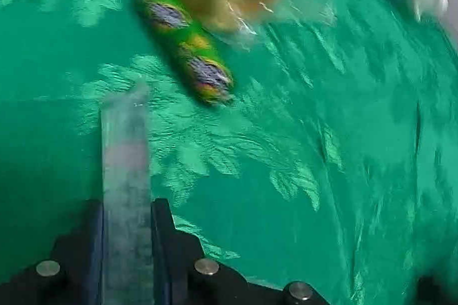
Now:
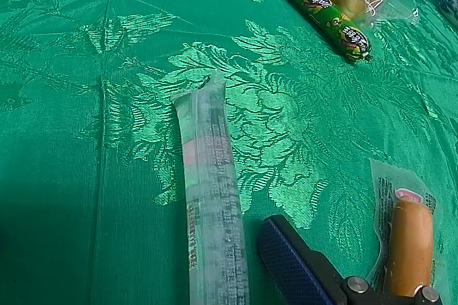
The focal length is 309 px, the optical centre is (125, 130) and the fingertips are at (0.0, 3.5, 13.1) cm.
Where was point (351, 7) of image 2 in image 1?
[223, 18]
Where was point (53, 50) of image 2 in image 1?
out of view
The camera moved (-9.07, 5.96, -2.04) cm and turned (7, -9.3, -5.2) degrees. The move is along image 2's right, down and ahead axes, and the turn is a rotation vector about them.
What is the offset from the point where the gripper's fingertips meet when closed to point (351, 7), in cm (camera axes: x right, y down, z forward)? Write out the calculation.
In image 1: (223, 18)
Lens distortion: too large to triangulate
Estimated depth ≈ 18.3 cm
Right of the camera ≈ 18.0 cm
Down from the camera ≈ -9.9 cm
Offset = (right, down, depth) - fingertips = (18.0, -9.9, 18.3) - (0.0, 3.5, 13.1) = (18.0, -13.4, 5.2) cm
Would closing now pinch that exact spot? no
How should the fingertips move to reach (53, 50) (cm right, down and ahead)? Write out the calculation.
In image 1: out of view, so can't triangulate
Estimated depth ≈ 17.4 cm
Right of the camera ≈ -4.2 cm
Down from the camera ≈ -4.7 cm
Offset = (right, down, depth) - fingertips = (-4.2, -4.7, 17.4) - (0.0, 3.5, 13.1) = (-4.2, -8.2, 4.3) cm
Would closing now pinch that exact spot? no
